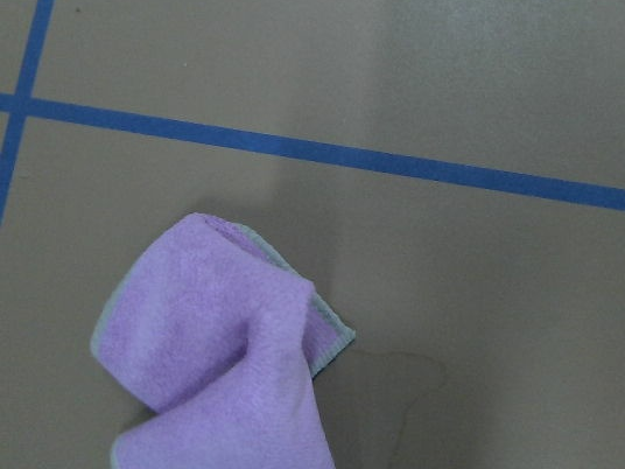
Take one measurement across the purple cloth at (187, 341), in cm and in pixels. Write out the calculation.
Real span ≈ 12.1 cm
Opposite edges: (92, 341), (349, 341)
Span in the image = 349 - 92 = 257 px
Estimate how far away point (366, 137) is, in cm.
26.9
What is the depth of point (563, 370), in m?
0.249
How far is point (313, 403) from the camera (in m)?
0.214
